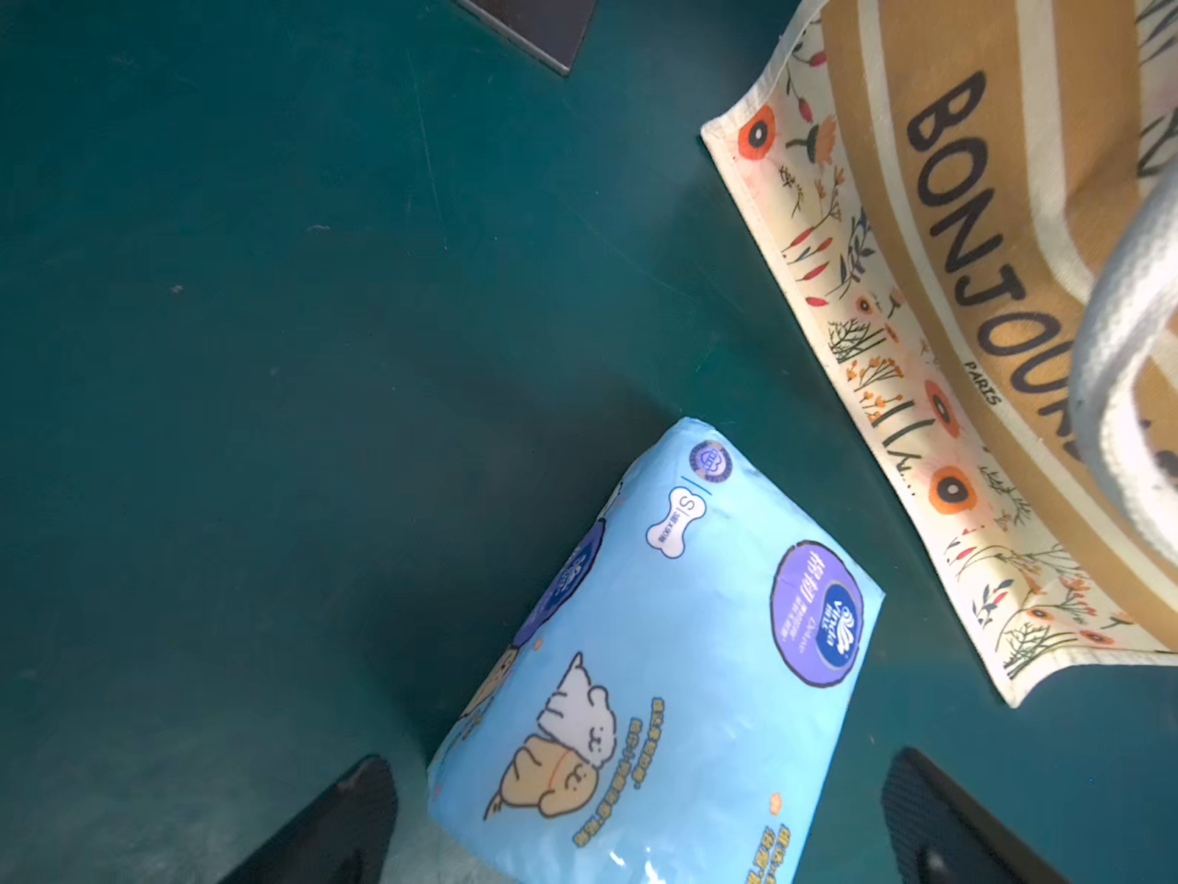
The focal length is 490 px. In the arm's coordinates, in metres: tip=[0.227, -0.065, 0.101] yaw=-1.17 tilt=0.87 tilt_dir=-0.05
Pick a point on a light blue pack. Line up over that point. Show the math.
Light blue pack: at (632, 756)
Going straight down, the gripper lands at: (582, 711)
Error right in the picture ~ 0.013 m
Error up in the picture ~ -0.011 m
Picture right, in the arm's axes = (cos(yaw), sin(yaw)) = (cos(-1.17), sin(-1.17)) = (0.390, -0.921)
Picture up, in the arm's axes = (-sin(yaw), cos(yaw)) = (0.921, 0.390)
Move = error right * picture right + error up * picture up = 0.013 * (0.390, -0.921) + (-0.011) * (0.921, 0.390) = (-0.005, -0.016) m
Goal = tip + move = (0.227, -0.065) + (-0.005, -0.016) = (0.222, -0.081) m
Distance to move = sqrt((-0.005)**2 + (-0.016)**2) = 0.017 m
Lined up before moving (within 0.02 m)? 0.017 < 0.02, so yes
